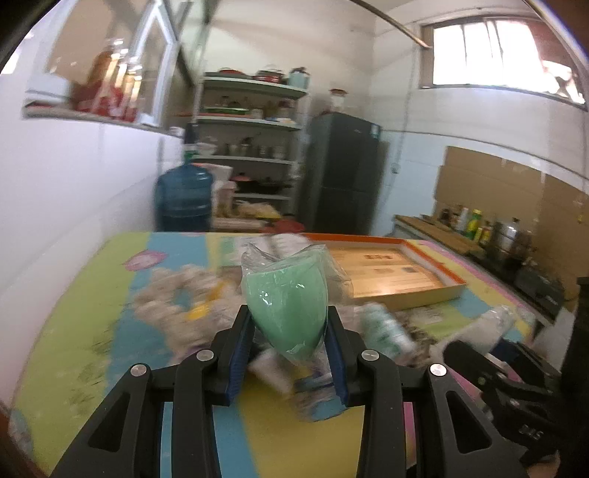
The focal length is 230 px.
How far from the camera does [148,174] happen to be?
2.322 feet

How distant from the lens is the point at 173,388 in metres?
0.058

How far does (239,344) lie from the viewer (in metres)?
0.087

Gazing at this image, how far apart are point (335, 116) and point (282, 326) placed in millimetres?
2102

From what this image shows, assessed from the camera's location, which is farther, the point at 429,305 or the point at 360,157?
the point at 360,157

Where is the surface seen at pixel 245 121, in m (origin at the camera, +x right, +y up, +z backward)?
(-0.422, 1.049, -1.809)

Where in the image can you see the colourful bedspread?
(72, 332)

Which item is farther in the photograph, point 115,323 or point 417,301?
point 417,301

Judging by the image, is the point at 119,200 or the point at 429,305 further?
the point at 119,200

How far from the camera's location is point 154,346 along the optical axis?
0.600 feet

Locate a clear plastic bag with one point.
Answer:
(287, 295)

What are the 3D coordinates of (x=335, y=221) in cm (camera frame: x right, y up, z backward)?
(40.3, 17.7, -224.4)

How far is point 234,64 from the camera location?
1770mm

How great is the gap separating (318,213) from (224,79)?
153.8cm

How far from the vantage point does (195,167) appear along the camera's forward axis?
3.089 ft

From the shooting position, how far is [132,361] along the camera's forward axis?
15.6 cm

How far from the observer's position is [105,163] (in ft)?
1.159

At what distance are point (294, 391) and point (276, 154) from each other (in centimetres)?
231.2

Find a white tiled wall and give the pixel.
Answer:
(72, 191)

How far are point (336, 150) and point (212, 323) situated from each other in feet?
6.736
